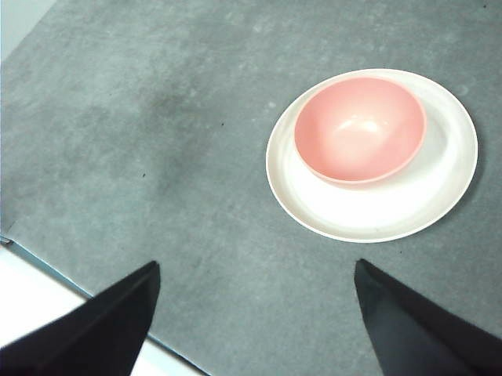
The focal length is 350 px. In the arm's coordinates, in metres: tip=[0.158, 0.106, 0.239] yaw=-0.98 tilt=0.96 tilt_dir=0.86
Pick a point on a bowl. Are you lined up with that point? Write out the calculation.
Bowl: at (359, 128)
Going straight down, the gripper lands at: (348, 347)
Gap right in the image: about 0.041 m
Gap up in the image: about 0.219 m
Image right, in the arm's axes = (cos(yaw), sin(yaw)) = (cos(-0.98), sin(-0.98)) = (0.557, -0.830)
Image up, in the arm's axes = (-sin(yaw), cos(yaw)) = (0.830, 0.557)
Move = gap right * image right + gap up * image up = 0.041 * (0.557, -0.830) + 0.219 * (0.830, 0.557) = (0.205, 0.088) m
Goal = tip + move = (0.158, 0.106) + (0.205, 0.088) = (0.363, 0.194) m
Distance to move = sqrt(0.205^2 + 0.088^2) = 0.223 m
Lined up (within 0.02 m)? 0.223 >= 0.02, so no
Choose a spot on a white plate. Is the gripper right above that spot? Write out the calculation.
White plate: at (389, 209)
Going straight down, the gripper lands at: (348, 347)
Gap right in the image: about 0.055 m
Gap up in the image: about 0.118 m
Image right, in the arm's axes = (cos(yaw), sin(yaw)) = (cos(-0.98), sin(-0.98)) = (0.557, -0.830)
Image up, in the arm's axes = (-sin(yaw), cos(yaw)) = (0.830, 0.557)
Move = gap right * image right + gap up * image up = 0.055 * (0.557, -0.830) + 0.118 * (0.830, 0.557) = (0.129, 0.020) m
Goal = tip + move = (0.158, 0.106) + (0.129, 0.020) = (0.287, 0.126) m
Distance to move = sqrt(0.129^2 + 0.020^2) = 0.131 m
Lined up (within 0.02 m)? 0.131 >= 0.02, so no
